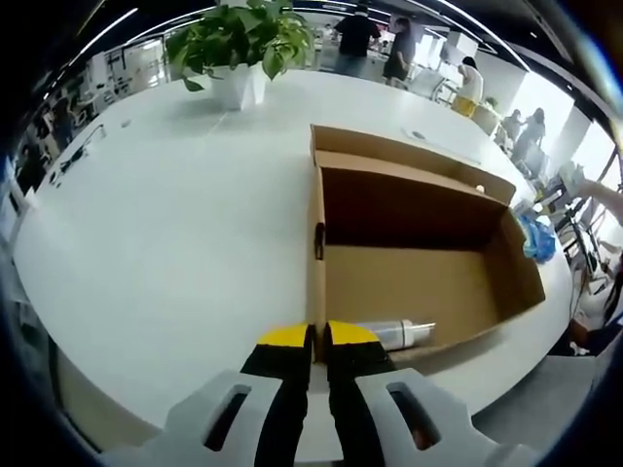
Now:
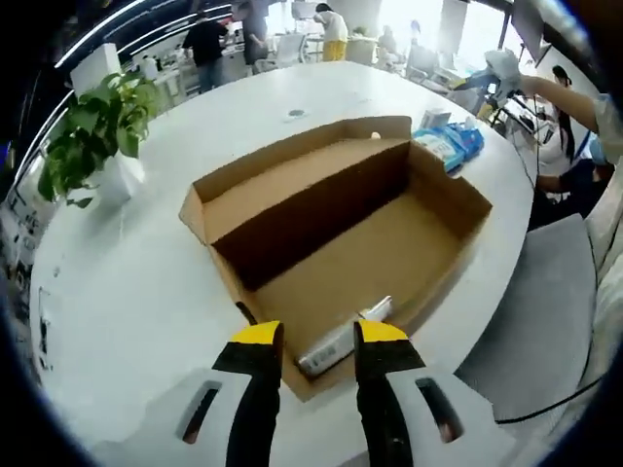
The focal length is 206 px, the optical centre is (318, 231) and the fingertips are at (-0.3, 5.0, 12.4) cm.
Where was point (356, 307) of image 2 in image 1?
[401, 315]
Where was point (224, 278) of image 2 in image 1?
[316, 201]
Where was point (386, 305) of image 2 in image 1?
[426, 330]
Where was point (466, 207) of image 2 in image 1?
[522, 289]
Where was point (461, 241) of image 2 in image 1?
[500, 319]
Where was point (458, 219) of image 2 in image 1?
[507, 299]
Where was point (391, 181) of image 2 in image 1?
[476, 231]
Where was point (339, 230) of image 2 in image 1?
[416, 244]
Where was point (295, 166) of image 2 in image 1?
[407, 170]
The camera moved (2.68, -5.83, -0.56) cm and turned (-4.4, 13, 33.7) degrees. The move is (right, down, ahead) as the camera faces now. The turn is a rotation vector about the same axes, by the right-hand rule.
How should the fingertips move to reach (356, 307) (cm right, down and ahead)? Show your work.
Same point in image 1: (401, 315)
Lens distortion: noticeable, but triangulation still works here
Without the rotation = (401, 315) rotated by (4.4, -13, -33.7) degrees = (376, 251)
Disparity in y = 251 - 307 = -56 px
Pixels from centre = 251 - 231 = 20 px
Depth = (focal length * move down - pixels from centre * move ahead) / disparity = (206 * (-5.83) - 20 * (-0.56)) / (-56) = (-1200.98 - (-11.2)) / (-56) = -1189.78 / (-56) = 21.2 cm
Right of the camera ≈ 4.1 cm
Down from the camera ≈ 8.3 cm
From the fingertips = (right, down, depth) - fingertips = (4.1, 8.3, 21.2) - (-0.3, 5.0, 12.4) = (4.4, 3.3, 8.8) cm
Would closing now pinch that exact spot? no
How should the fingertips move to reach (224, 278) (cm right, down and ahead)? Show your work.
Same point in image 1: (316, 201)
Lens distortion: too large to triangulate
Estimated depth ≈ 15.2 cm
Right of the camera ≈ -7.7 cm
Down from the camera ≈ 3.8 cm
From the fingertips = (right, down, depth) - fingertips = (-7.7, 3.8, 15.2) - (-0.3, 5.0, 12.4) = (-7.4, -1.2, 2.8) cm
Would closing now pinch that exact spot? no
